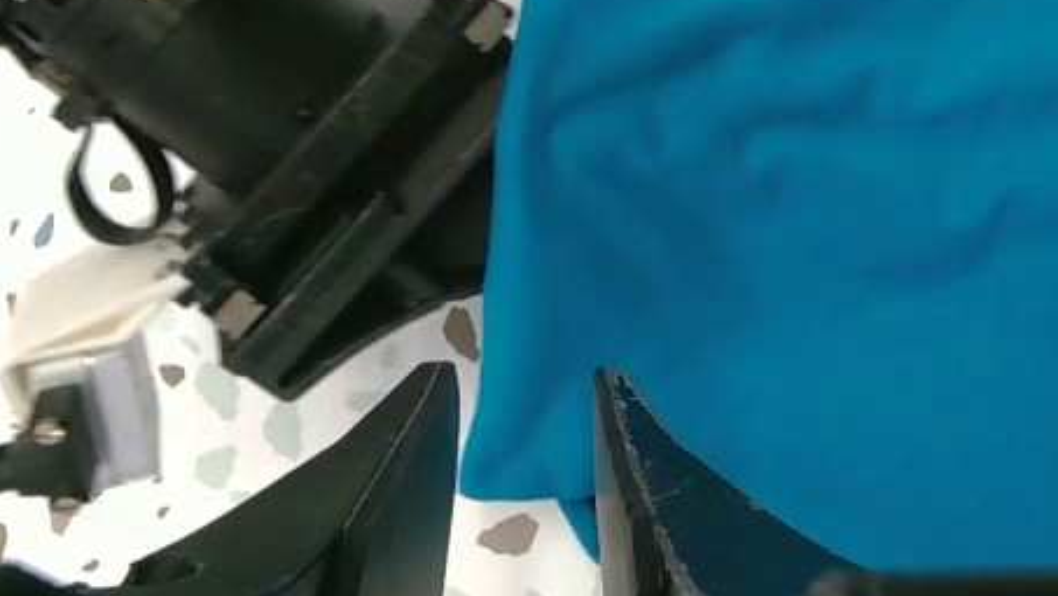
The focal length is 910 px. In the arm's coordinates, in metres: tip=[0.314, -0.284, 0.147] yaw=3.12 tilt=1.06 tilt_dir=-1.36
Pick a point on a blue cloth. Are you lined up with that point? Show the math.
Blue cloth: pixel (902, 143)
Spot straight below the gripper: (682, 389)
Offset right in the picture ≈ 0.059 m
Offset up in the picture ≈ 0.060 m
Picture right, in the arm's axes = (cos(yaw), sin(yaw)) = (cos(3.12), sin(3.12)) = (-1.000, 0.022)
Picture up, in the arm's axes = (-sin(yaw), cos(yaw)) = (-0.022, -1.000)
Move = offset right × picture right + offset up × picture up = 0.059 × (-1.000, 0.022) + 0.060 × (-0.022, -1.000) = (-0.060, -0.059) m
Goal = tip + move = (0.314, -0.284) + (-0.060, -0.059) = (0.254, -0.343) m
Length of the move = √((-0.060)² + (-0.059)²) = 0.084 m
Lined up (within 0.02 m)? 0.084 ≥ 0.02, so no
